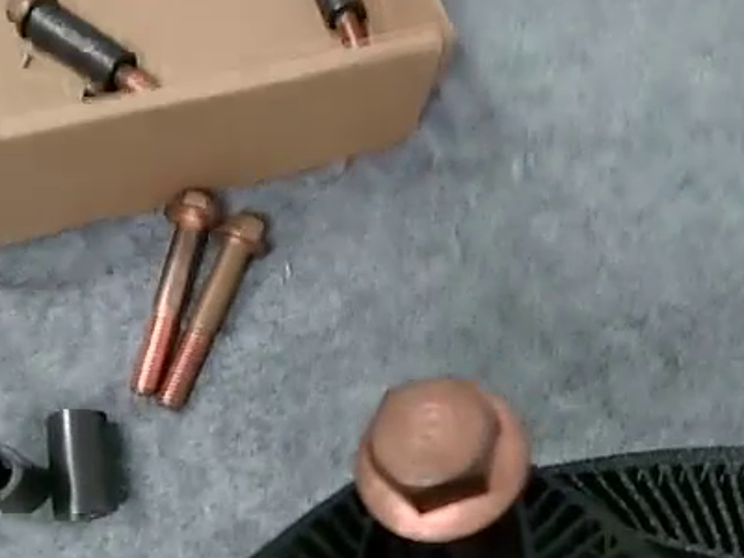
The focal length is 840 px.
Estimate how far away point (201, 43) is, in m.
0.335
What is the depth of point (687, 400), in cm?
33.5
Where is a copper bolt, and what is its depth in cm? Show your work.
Location: (443, 458)
Endpoints: (399, 534), (485, 391)
Span in pixels = sqrt((485 - 399)**2 + (534 - 391)**2) = 167 px
Actual span ~ 2.2 cm
Distance from the camera = focal length * actual span / span in pixels = 840 * 2.2 / 167 = 11.1 cm
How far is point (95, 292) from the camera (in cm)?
29.9
